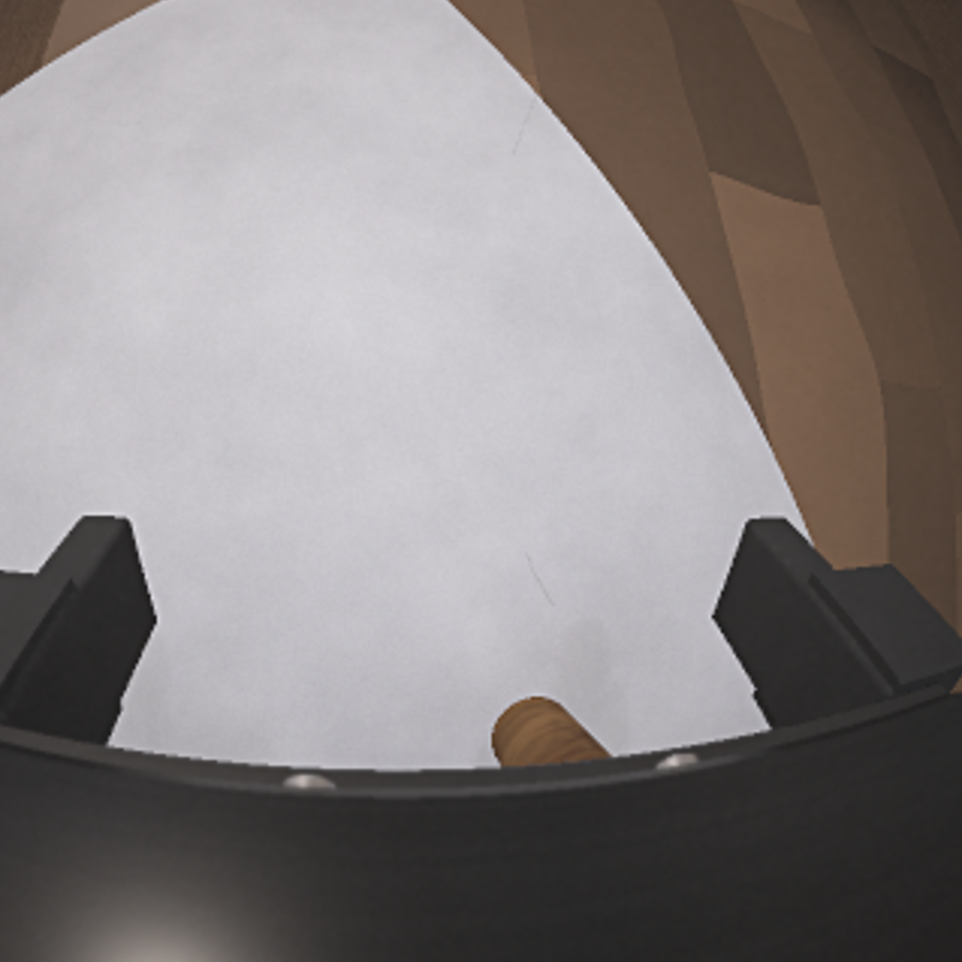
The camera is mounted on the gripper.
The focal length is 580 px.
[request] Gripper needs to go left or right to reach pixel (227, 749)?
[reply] left
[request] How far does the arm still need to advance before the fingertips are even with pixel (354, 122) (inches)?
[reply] 4.5 inches
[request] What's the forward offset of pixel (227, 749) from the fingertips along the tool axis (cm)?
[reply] 1.8 centimeters
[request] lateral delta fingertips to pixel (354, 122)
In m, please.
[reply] left by 0.022 meters
